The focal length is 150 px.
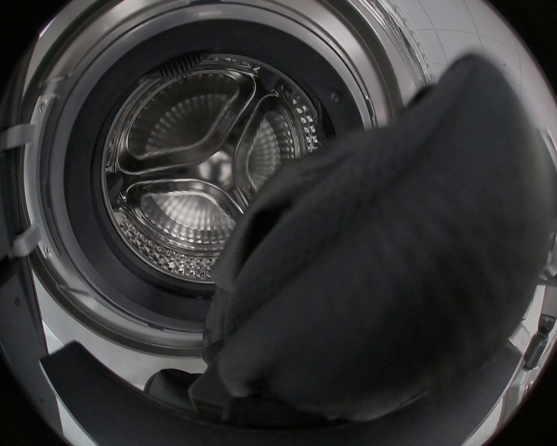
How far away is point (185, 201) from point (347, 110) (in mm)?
387

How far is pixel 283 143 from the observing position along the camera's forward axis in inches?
16.11

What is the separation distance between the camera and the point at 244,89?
0.954ft

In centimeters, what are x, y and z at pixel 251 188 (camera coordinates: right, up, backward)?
(-7.3, 9.2, -40.2)

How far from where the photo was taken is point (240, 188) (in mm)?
386

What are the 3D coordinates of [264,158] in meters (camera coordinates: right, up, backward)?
(-0.039, 0.178, -0.399)

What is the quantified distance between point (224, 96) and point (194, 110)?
8.1 centimetres

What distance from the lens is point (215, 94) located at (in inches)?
10.74

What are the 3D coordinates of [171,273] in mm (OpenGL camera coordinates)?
(-154, -72, -181)

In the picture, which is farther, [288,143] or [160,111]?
[288,143]

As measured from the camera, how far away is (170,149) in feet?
0.900

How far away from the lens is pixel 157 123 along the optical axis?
0.239m

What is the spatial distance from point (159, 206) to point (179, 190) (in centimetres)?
7.2

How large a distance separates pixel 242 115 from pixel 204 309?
0.399 meters

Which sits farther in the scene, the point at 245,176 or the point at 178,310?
the point at 245,176

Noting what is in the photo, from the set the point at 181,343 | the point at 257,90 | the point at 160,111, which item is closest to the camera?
the point at 181,343

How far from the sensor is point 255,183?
1.326 feet

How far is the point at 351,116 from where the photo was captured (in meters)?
0.122

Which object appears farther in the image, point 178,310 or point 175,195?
point 175,195

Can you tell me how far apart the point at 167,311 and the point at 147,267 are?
0.202 feet

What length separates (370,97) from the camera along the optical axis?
117mm

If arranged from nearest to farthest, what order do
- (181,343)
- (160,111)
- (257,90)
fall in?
(181,343) → (160,111) → (257,90)

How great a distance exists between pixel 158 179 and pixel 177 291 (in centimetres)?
27.3
